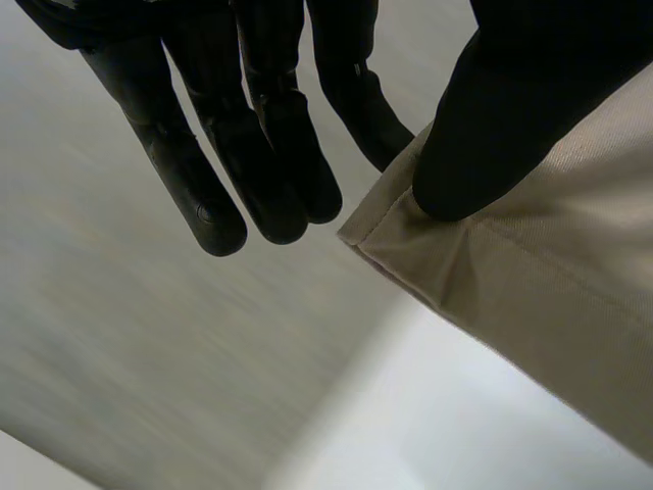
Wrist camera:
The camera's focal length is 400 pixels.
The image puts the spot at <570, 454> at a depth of 13.3 inches.
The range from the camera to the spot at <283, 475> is 23.7 inches.
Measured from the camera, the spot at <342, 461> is 21.0 inches away.
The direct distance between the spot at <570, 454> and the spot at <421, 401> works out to 7.4 inches.
